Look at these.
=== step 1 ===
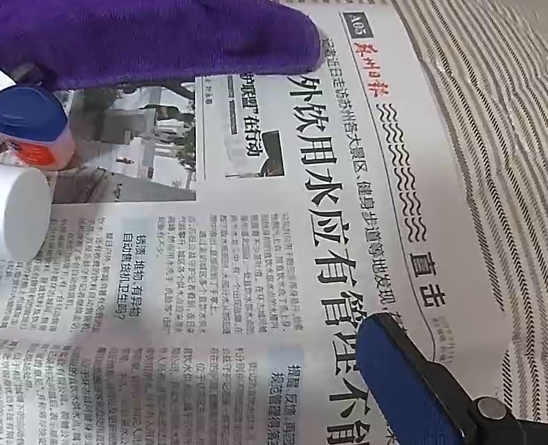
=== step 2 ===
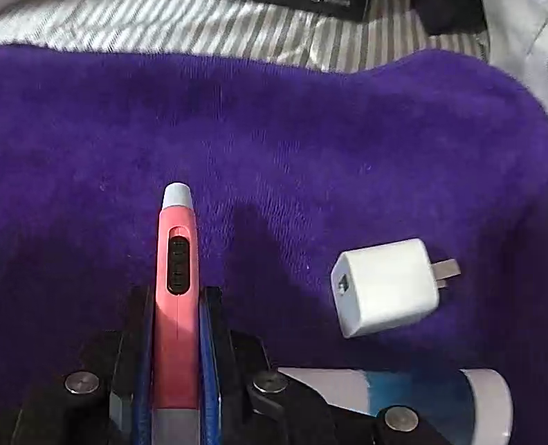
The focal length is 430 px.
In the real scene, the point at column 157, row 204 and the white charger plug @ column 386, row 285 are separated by 9.6 centimetres, point to point.
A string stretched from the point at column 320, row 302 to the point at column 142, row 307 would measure 7.4 centimetres.
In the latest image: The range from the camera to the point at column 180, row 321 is 11.1 centimetres.
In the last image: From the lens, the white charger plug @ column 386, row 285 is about 13.3 centimetres away.
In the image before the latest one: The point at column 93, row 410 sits 12.0 centimetres from the camera.
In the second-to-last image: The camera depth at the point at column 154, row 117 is 18.1 centimetres.
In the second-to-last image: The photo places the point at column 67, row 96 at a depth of 18.2 centimetres.
